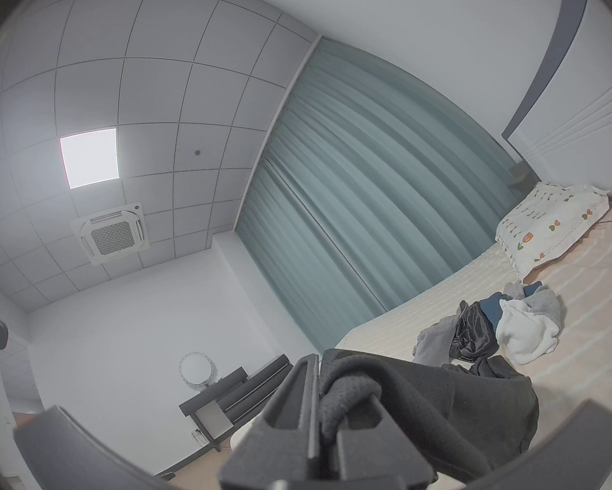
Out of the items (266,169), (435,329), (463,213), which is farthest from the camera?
(266,169)

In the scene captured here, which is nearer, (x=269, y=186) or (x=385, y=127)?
(x=385, y=127)

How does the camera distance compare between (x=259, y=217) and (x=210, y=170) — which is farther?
(x=259, y=217)

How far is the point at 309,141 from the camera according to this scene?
198.9cm

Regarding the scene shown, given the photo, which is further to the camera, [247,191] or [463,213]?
[247,191]

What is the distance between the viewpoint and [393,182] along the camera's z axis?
1502 millimetres

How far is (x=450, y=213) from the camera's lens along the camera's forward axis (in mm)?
1244

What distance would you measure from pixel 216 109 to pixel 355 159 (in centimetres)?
154.1

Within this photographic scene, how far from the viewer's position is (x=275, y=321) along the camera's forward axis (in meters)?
2.930

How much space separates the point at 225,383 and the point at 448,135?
3544mm

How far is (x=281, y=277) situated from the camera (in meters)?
2.963

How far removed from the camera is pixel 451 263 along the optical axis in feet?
4.257

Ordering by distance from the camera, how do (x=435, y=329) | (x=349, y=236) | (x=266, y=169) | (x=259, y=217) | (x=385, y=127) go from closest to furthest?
1. (x=435, y=329)
2. (x=385, y=127)
3. (x=349, y=236)
4. (x=266, y=169)
5. (x=259, y=217)

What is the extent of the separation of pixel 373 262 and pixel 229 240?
2.663 m

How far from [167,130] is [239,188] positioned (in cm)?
143.6

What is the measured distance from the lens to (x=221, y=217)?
3.138 metres

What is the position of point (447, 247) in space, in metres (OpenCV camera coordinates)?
(1.123, 0.006, 1.307)

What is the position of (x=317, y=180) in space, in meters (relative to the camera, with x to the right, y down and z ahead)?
(0.125, -0.698, 2.042)

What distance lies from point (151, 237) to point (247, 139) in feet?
6.465

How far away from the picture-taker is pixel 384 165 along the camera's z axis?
152.1 centimetres

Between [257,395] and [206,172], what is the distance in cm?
302.8

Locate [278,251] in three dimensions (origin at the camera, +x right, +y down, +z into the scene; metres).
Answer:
(-0.400, 0.092, 2.824)

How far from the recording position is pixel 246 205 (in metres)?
3.167
